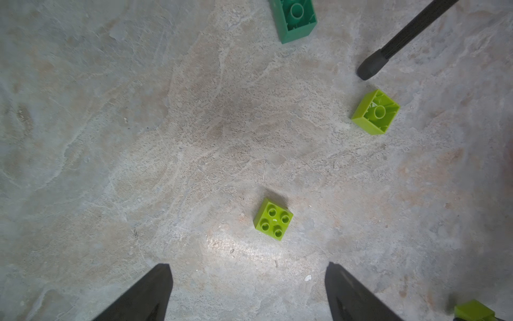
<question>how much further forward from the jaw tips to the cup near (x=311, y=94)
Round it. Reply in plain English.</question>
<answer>I don't see the cup anywhere in the frame.</answer>
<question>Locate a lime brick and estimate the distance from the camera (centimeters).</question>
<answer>(x=273, y=218), 19 centimetres</answer>
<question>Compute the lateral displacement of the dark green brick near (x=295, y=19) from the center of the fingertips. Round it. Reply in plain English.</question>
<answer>Something like 4 centimetres right.</answer>
